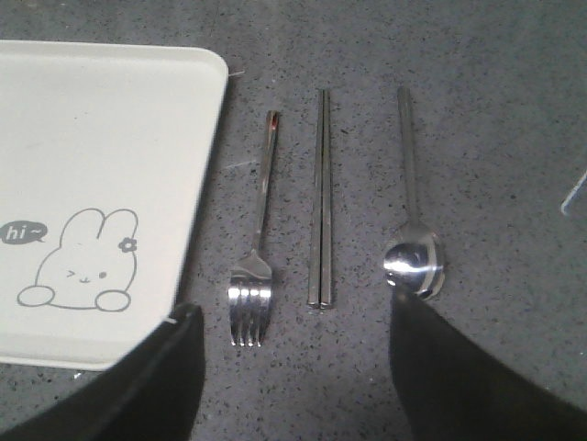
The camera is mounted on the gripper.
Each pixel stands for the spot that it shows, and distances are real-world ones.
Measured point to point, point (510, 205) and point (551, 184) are 3.7 cm apart.
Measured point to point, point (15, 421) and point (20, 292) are 7.3 cm apart.
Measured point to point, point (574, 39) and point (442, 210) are 23.5 cm apart.
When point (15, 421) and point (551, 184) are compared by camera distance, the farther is point (551, 184).
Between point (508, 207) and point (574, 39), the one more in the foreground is point (508, 207).
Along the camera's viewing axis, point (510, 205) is 30.2 cm out.
